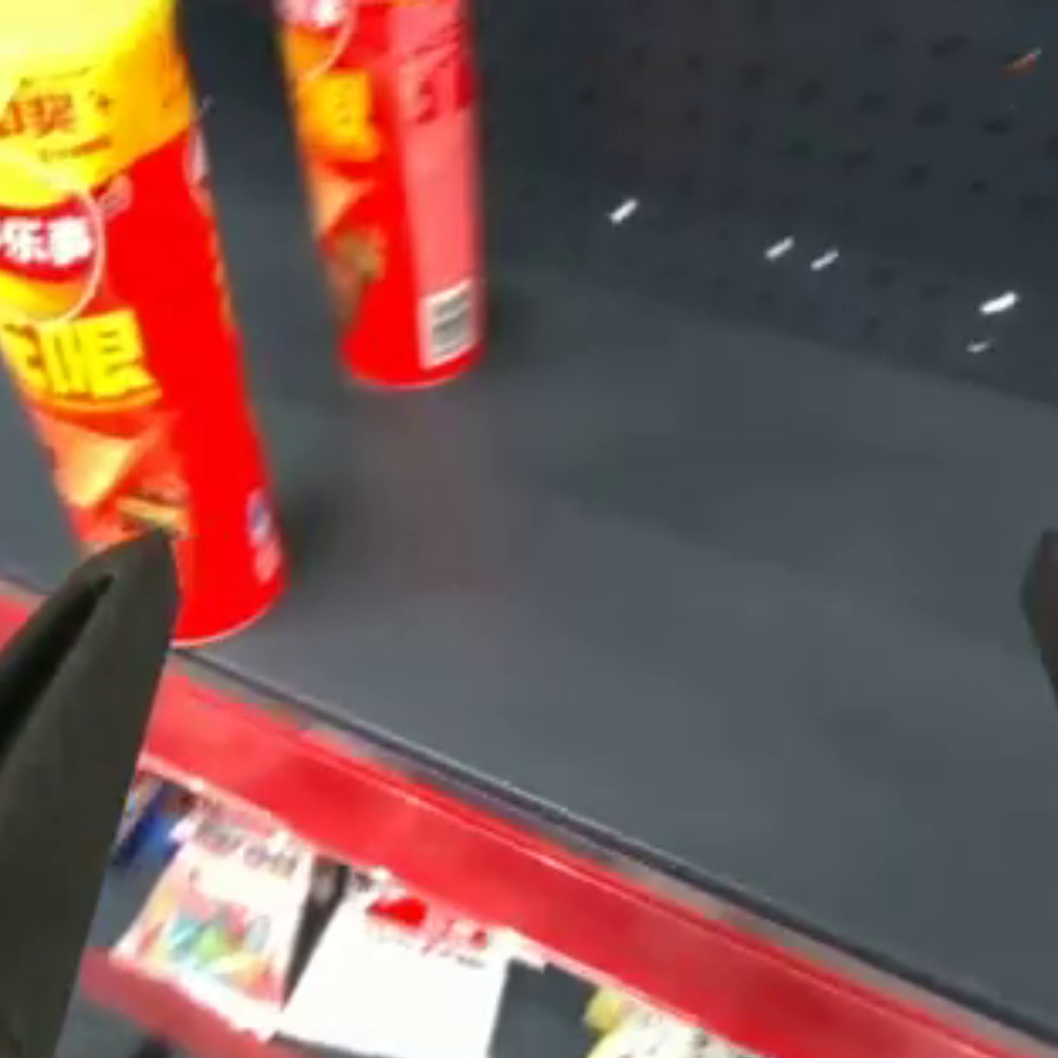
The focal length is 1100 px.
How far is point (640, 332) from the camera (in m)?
0.504
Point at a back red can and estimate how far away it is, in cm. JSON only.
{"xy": [387, 187], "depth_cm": 41.8}
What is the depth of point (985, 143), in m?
0.447
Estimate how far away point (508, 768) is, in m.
0.349
